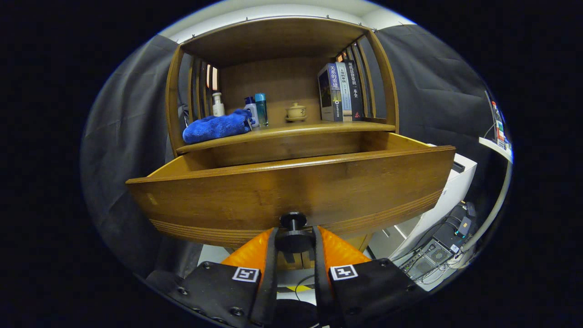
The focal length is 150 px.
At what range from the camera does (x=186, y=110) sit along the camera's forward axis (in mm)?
339

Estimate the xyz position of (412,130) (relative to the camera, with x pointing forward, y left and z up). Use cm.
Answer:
(87.2, -93.0, 35.5)

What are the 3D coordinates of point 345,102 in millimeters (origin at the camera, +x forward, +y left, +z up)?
(425, -162, 255)

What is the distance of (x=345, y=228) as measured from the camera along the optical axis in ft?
0.534

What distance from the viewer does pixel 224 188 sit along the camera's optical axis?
0.436 ft

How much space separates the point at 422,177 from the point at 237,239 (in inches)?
10.40

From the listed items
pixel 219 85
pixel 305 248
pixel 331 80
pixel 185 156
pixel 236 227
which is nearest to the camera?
pixel 305 248

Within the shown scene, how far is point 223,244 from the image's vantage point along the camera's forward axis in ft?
0.544

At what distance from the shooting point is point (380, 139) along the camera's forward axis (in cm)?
33.6

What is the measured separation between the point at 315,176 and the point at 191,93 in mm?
479

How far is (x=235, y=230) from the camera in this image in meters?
0.157

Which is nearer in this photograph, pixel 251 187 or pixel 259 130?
pixel 251 187

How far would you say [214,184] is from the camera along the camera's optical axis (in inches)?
5.14

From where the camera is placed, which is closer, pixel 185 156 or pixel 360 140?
pixel 185 156

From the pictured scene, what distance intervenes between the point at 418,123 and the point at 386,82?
0.974m

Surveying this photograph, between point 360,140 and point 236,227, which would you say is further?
point 360,140

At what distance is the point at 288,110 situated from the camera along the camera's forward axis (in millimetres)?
537

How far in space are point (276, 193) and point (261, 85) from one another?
2.044ft

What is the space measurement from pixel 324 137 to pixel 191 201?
0.386 metres

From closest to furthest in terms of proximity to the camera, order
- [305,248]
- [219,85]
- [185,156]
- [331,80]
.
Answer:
[305,248]
[185,156]
[331,80]
[219,85]

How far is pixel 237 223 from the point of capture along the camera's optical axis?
0.499 feet

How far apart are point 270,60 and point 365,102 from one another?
0.476 metres

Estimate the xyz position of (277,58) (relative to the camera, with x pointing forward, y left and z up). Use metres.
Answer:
(0.491, 0.084, 0.581)
